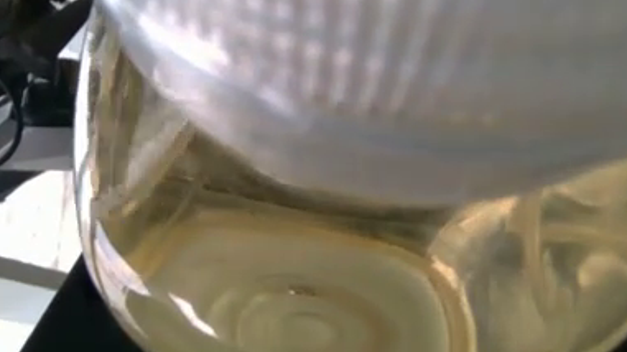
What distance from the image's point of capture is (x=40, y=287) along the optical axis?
1610mm

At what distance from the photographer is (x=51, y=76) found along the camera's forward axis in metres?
0.443

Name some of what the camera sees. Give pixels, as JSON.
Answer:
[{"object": "bottle", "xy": [379, 198]}]

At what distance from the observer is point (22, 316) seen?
63.69 inches

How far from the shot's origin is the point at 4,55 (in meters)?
0.418
